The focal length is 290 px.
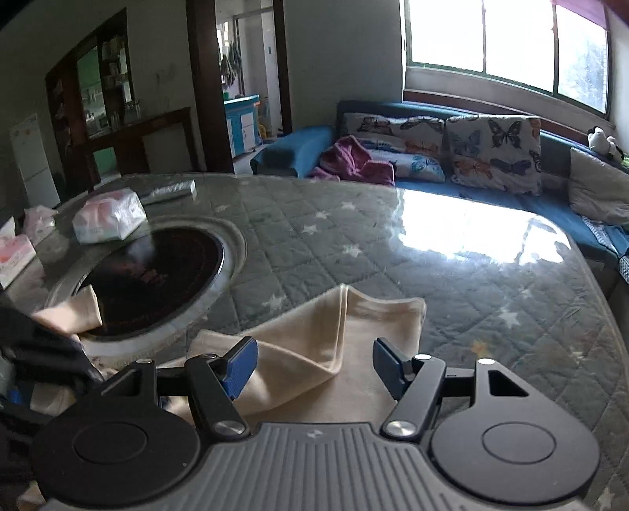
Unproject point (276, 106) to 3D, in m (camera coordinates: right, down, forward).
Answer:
(-0.551, -2.471, 3.881)

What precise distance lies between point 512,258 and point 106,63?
153.66 inches

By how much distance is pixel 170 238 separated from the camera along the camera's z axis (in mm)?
417

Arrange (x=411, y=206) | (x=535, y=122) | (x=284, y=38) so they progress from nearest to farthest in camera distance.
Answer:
(x=411, y=206), (x=535, y=122), (x=284, y=38)

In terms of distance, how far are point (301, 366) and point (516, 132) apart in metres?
1.821

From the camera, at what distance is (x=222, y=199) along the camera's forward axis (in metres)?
0.516

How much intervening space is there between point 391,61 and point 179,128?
1828mm

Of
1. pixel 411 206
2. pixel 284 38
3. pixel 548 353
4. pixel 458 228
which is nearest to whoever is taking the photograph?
pixel 548 353

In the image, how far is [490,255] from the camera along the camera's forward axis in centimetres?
33.4

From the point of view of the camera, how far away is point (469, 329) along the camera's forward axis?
24.3 centimetres

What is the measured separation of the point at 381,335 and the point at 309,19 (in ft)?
7.004

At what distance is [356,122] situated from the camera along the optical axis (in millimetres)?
1614

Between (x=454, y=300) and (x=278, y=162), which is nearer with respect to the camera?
(x=454, y=300)

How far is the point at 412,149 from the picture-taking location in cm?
151.1

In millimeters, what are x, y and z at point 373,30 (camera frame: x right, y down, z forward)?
(390, -1556, 1389)

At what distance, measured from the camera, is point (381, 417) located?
179mm

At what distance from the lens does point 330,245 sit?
369mm

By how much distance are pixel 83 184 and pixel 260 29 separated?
10.790 ft

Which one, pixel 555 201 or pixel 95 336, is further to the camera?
pixel 555 201

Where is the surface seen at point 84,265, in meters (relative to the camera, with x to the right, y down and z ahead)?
(-0.380, -0.010, 0.378)

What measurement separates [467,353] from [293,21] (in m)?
2.200

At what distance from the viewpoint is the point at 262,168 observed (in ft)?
4.171

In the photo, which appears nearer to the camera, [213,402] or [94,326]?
[213,402]
